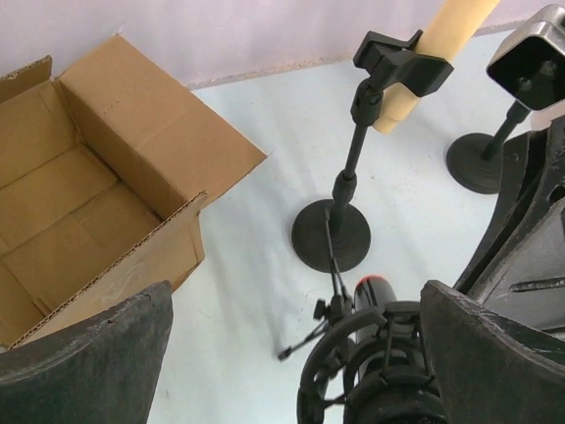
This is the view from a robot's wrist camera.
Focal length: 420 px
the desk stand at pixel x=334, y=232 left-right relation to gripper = right
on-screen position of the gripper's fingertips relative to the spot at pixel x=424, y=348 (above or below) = above
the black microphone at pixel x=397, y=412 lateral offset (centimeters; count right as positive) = 4
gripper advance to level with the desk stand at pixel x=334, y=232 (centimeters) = 29
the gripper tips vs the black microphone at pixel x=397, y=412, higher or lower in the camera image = higher
